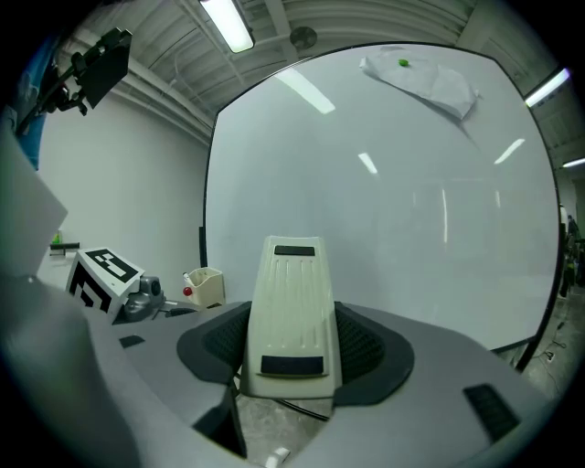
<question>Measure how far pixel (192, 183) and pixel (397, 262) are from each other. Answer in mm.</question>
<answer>Looks like 2569mm.</answer>
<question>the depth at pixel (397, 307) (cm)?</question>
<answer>I'd estimate 21.4cm.</answer>
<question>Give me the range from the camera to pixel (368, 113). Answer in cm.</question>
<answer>Somewhere near 22.4cm.</answer>
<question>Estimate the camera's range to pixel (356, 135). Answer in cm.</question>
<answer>Maybe 24.4cm.</answer>
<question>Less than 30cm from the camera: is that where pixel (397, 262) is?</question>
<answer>yes</answer>
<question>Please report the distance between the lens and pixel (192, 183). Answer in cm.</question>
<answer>I'd say 184.9cm.</answer>
